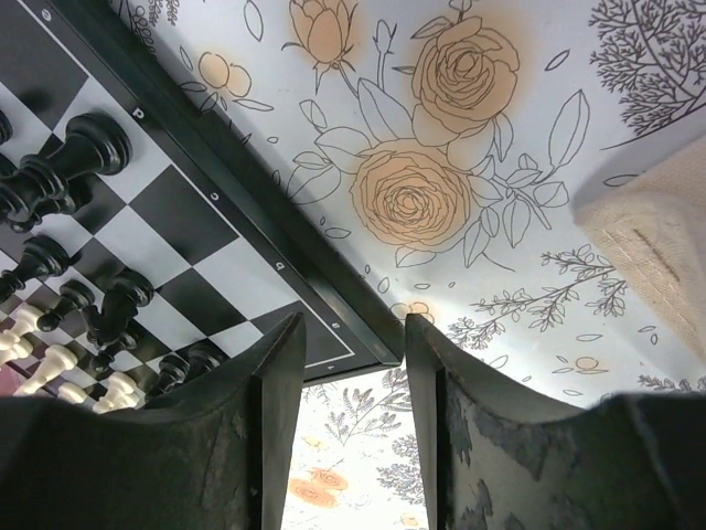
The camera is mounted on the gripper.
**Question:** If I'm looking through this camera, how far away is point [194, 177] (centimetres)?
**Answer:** ~13.7 centimetres

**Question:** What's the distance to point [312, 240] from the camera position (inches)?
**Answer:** ~6.0 inches

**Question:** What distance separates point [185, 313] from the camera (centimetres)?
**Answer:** ~18.9 centimetres

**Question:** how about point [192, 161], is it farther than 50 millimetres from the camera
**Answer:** Yep

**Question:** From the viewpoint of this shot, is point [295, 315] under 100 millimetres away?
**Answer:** Nope

